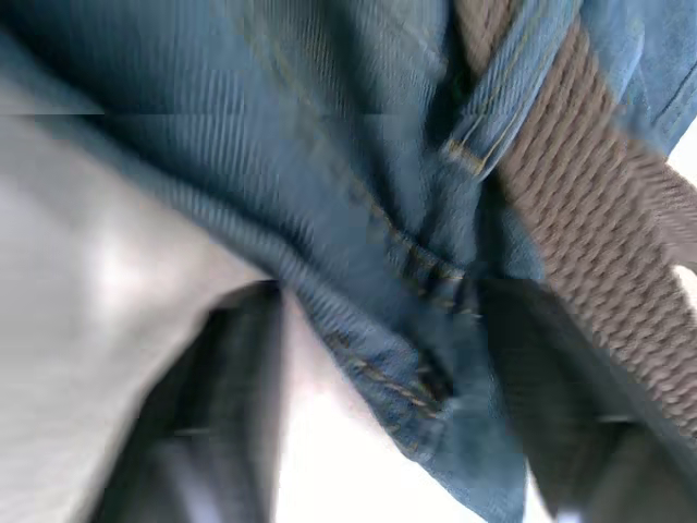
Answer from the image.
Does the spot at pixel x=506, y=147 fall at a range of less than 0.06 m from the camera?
nope
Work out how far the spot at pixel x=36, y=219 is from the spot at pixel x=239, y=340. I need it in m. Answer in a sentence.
As the crow flies, the spot at pixel x=36, y=219 to the spot at pixel x=239, y=340 is 0.050 m.
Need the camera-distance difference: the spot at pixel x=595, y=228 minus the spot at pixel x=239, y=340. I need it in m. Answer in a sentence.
From the camera, the spot at pixel x=595, y=228 is more distant than the spot at pixel x=239, y=340 by 0.035 m.
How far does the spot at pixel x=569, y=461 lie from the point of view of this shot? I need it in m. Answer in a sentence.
The estimated depth of the spot at pixel x=569, y=461 from the camera is 0.062 m.
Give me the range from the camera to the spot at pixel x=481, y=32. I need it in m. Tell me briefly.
The spot at pixel x=481, y=32 sits 0.083 m from the camera.
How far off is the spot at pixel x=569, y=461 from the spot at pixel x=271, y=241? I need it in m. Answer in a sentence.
The segment joining the spot at pixel x=271, y=241 and the spot at pixel x=569, y=461 has a length of 0.065 m.
